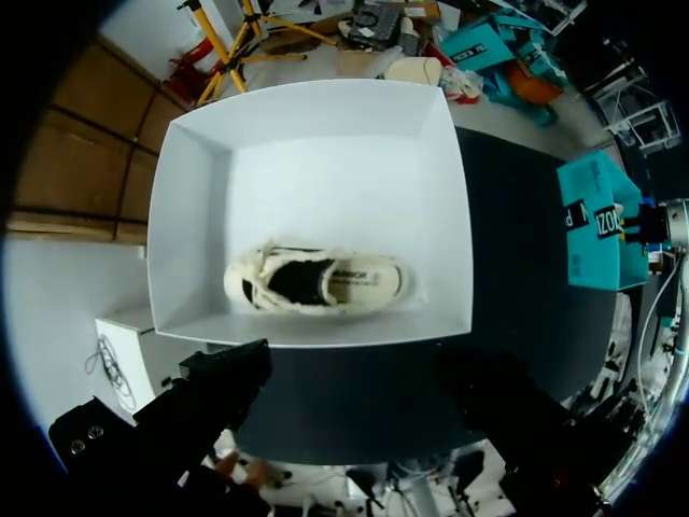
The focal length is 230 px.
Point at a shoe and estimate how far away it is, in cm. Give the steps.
Pixel: (314, 282)
Endpoints: (312, 315), (318, 250)
Size in the image = sqrt((318 - 312)^2 + (315 - 250)^2) = 65 px
Physical size: about 7.3 cm
Distance from the camera = focal length * physical size / size in the image = 230 * 7.3 / 65 = 25.8 cm
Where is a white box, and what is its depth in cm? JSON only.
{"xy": [348, 164], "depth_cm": 33.9}
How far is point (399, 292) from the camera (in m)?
0.303
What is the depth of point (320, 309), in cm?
24.2
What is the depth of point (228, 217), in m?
0.337
